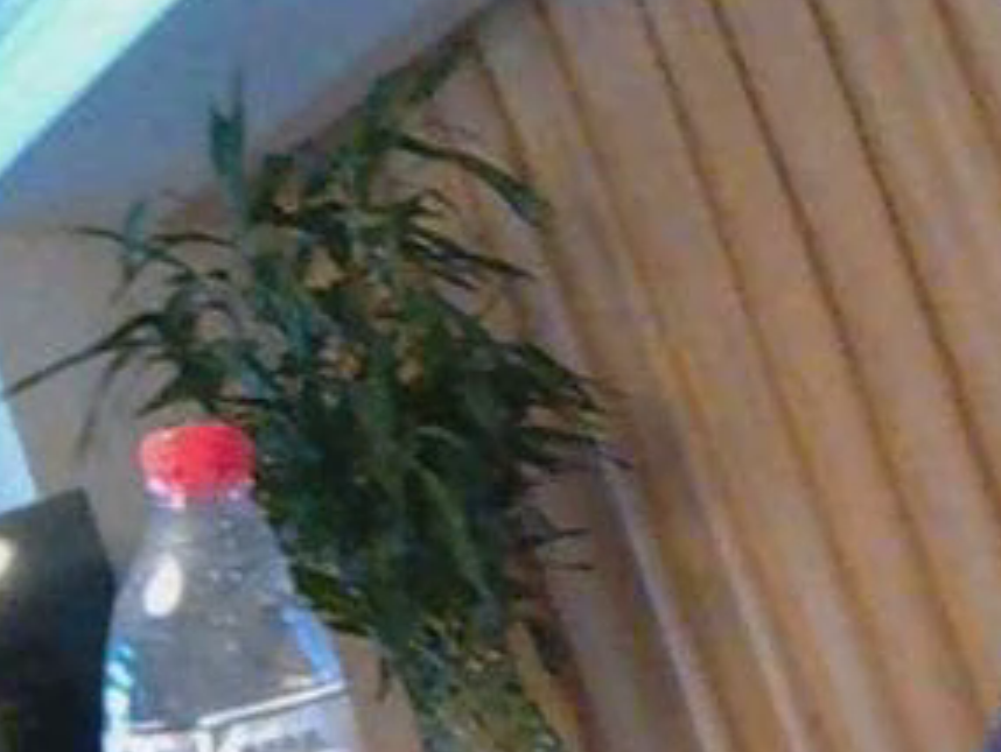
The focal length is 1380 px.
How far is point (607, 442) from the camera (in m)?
2.811
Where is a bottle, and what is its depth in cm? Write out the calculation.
Position in the image: (225, 683)
Opposite edges: (106, 686), (328, 639)
Span in the image = √((328 - 106)² + (686 - 639)²) = 227 px
Actual span ≈ 6.7 cm
Depth = focal length · actual span / span in the image = 1380 · 6.7 / 227 = 40.7 cm
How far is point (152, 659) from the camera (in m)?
0.403
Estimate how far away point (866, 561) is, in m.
2.530
